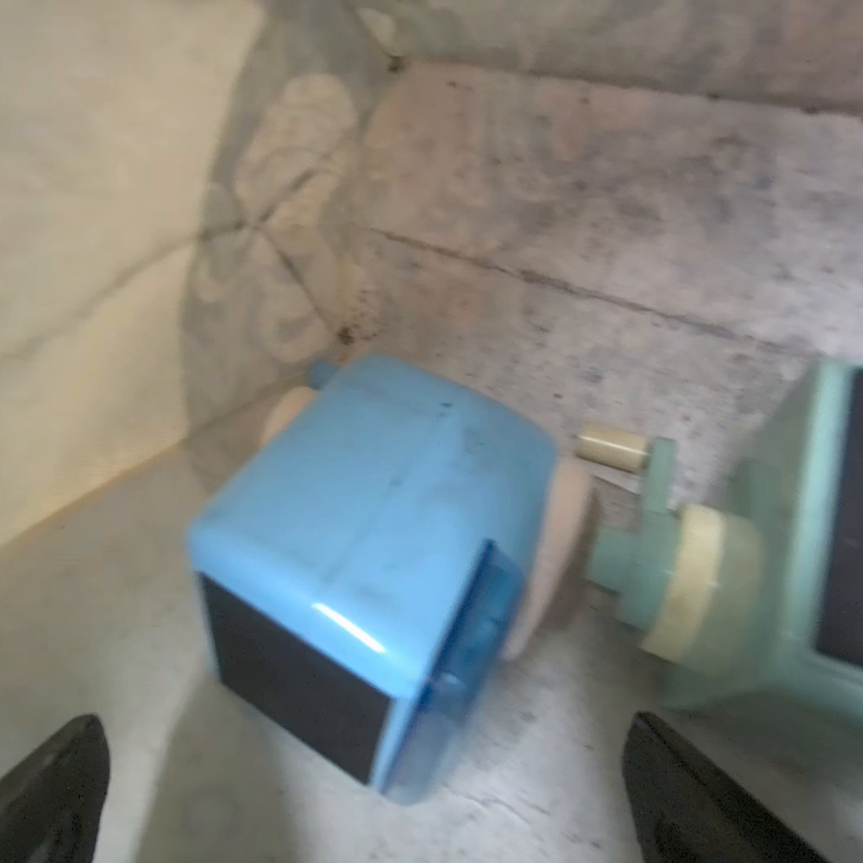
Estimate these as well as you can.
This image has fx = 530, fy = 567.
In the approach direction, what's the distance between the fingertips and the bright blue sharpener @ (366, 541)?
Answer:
22 millimeters or so.
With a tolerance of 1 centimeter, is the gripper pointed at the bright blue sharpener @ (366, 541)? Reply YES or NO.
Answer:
NO
